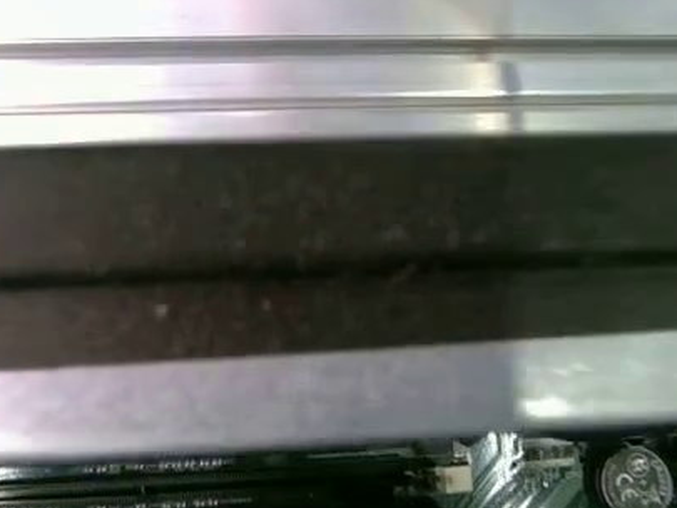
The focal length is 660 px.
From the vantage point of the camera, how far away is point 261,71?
0.200m

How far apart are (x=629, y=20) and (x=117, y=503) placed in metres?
0.208

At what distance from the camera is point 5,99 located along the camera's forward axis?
0.633 feet

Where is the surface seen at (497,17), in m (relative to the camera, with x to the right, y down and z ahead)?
(0.050, -0.075, 0.208)

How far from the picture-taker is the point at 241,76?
199 millimetres

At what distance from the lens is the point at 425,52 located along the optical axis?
0.670 feet

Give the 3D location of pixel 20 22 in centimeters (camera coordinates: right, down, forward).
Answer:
(-9.8, -7.2, 19.9)

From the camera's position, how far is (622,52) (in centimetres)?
20.8

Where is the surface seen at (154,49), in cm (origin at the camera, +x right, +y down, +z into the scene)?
(-5.6, -6.3, 19.9)

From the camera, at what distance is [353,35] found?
20.4cm

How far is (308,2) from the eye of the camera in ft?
0.674

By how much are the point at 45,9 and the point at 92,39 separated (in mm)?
19

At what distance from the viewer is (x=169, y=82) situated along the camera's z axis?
7.76 inches

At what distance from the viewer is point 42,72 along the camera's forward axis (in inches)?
7.70
